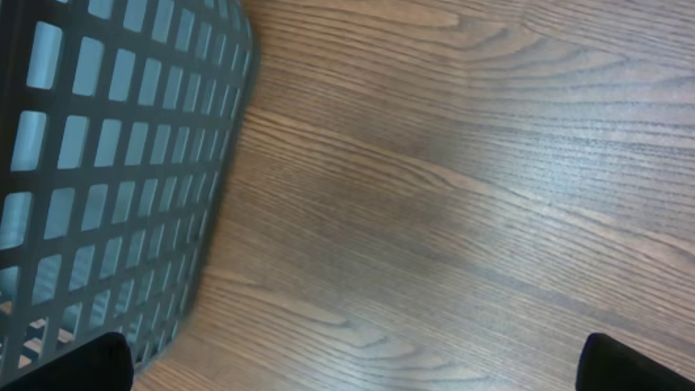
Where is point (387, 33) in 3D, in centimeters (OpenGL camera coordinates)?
(3.5, 14.0, -37.2)

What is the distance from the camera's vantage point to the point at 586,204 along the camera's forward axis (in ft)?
1.128

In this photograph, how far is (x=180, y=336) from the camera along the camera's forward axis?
447 mm

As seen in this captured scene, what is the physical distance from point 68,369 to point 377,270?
0.325m

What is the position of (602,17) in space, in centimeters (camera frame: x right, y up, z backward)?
(19.8, 13.8, -33.2)

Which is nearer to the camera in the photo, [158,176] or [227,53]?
[158,176]

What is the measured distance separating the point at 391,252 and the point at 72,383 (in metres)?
0.322

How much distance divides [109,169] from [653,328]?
0.411m

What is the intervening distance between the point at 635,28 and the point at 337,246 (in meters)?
0.297

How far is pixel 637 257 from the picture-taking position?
1.106ft

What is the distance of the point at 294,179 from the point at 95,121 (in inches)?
8.16

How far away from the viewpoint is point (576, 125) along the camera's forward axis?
1.121ft

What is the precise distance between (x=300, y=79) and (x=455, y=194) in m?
0.174

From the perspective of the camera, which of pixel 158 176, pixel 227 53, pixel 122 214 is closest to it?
pixel 122 214

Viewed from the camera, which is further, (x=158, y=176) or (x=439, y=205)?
(x=439, y=205)

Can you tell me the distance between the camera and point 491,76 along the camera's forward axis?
0.354 m

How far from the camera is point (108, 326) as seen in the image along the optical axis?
28.9cm

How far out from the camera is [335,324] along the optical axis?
40.3 cm

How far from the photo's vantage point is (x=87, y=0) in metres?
0.181

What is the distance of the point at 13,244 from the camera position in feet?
0.596

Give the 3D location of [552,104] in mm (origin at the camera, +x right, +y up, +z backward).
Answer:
(166, 73, -344)

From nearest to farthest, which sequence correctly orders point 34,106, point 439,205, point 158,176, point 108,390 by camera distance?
point 108,390
point 34,106
point 158,176
point 439,205
